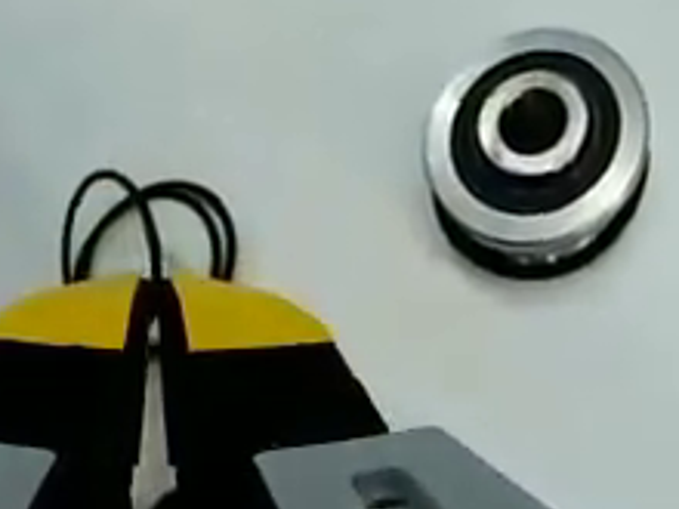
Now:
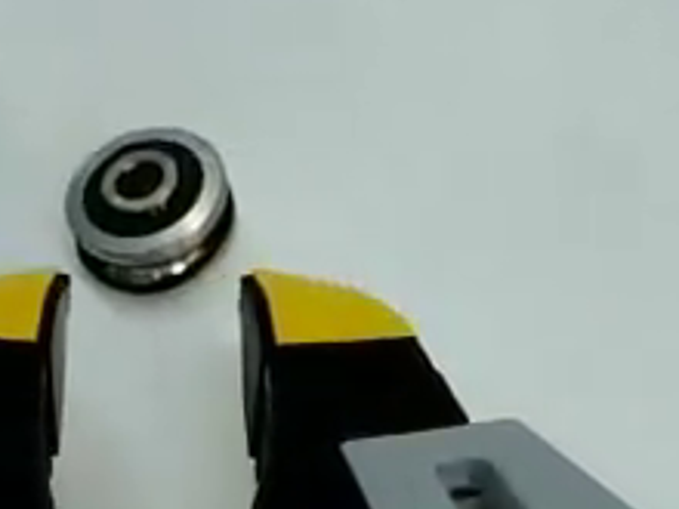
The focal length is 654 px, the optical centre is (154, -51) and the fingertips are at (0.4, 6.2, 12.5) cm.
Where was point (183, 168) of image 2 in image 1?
[593, 104]
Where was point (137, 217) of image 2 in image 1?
[543, 185]
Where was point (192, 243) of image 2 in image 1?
[612, 214]
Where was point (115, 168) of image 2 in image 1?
[490, 106]
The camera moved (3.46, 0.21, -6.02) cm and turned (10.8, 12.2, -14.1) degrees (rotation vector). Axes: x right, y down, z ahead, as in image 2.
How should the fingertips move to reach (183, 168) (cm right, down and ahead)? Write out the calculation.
Same point in image 1: (593, 104)
Lens distortion: too large to triangulate
Depth by eye ≈ 15.7 cm
Right of the camera ≈ 0.7 cm
Down from the camera ≈ 5.5 cm
From the fingertips = (right, down, depth) − fingertips = (0.7, 5.5, 15.7) − (0.4, 6.2, 12.5) = (0.3, -0.7, 3.2) cm
Between the fingers? no
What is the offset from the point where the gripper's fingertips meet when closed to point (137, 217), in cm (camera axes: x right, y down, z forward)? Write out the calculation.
Same point in image 1: (543, 185)
Lens distortion: too large to triangulate
Depth by eye ≈ 14.9 cm
Right of the camera ≈ -0.4 cm
Down from the camera ≈ 6.5 cm
From the fingertips = (right, down, depth) − fingertips = (-0.4, 6.5, 14.9) − (0.4, 6.2, 12.5) = (-0.8, 0.3, 2.4) cm
Between the fingers? no
